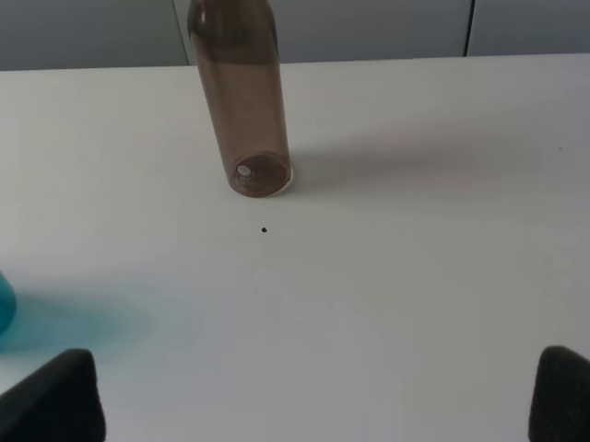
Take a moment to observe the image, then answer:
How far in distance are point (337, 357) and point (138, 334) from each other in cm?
15.6

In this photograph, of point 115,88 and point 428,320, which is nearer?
point 428,320

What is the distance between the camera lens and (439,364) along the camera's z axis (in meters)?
0.41

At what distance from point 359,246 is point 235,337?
13.2cm

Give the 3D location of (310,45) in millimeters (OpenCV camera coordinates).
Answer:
(18, -249, 794)

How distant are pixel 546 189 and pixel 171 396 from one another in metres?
0.37

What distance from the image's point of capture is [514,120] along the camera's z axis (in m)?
0.58

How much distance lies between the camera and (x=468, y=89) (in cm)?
61.4

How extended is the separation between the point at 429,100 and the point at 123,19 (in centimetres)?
44.7

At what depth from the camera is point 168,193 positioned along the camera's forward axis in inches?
21.26

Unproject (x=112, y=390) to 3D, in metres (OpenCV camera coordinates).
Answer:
(-0.135, 0.123, 0.412)

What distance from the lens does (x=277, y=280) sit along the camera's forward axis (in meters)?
0.47

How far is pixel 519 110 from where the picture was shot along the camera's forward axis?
58.6cm

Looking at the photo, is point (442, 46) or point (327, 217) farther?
point (442, 46)

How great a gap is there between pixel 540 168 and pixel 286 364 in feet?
1.00

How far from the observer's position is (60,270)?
48.8 cm

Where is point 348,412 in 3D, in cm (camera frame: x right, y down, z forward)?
(3.5, 13.1, 38.9)

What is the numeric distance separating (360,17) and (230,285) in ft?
1.51

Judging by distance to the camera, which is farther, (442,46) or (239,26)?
(442,46)

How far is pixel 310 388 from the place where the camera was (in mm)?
403

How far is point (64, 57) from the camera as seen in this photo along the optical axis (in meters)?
0.83
